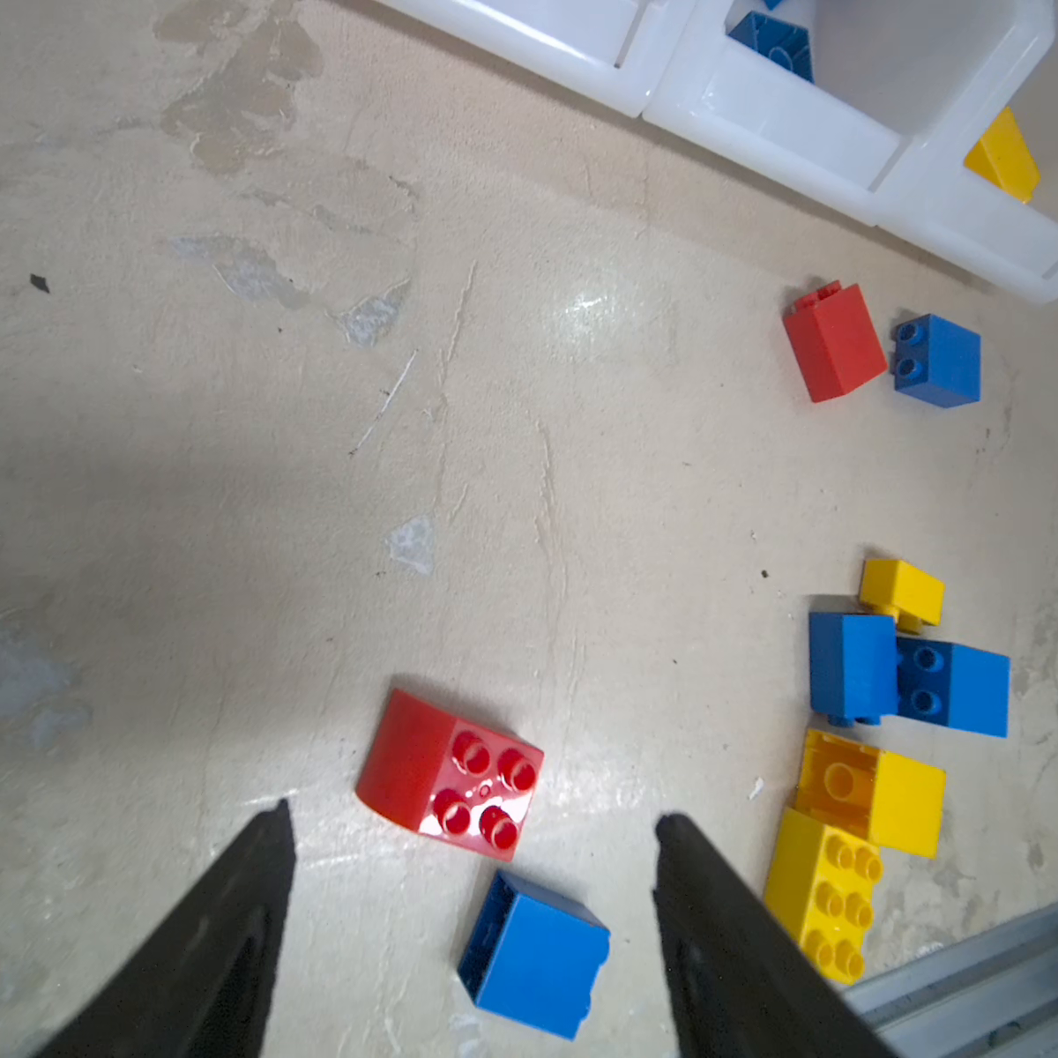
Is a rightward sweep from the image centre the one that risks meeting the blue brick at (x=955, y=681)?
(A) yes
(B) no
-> A
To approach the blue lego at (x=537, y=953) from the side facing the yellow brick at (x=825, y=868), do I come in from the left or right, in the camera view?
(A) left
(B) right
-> B
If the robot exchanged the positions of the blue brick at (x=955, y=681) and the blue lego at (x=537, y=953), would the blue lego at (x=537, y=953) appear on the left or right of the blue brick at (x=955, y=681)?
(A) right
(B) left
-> A
